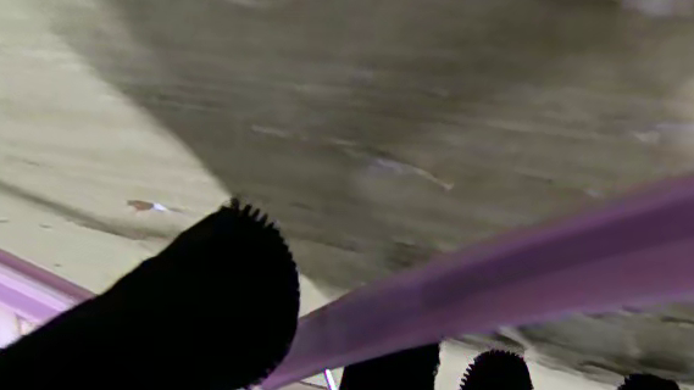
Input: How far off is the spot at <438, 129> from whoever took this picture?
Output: I'd say 92 mm.
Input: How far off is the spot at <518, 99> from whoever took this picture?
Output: I'd say 81 mm.
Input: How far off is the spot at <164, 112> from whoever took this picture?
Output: I'd say 119 mm.
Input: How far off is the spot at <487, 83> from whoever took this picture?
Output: I'd say 81 mm.
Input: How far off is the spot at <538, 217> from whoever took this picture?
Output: I'd say 99 mm.
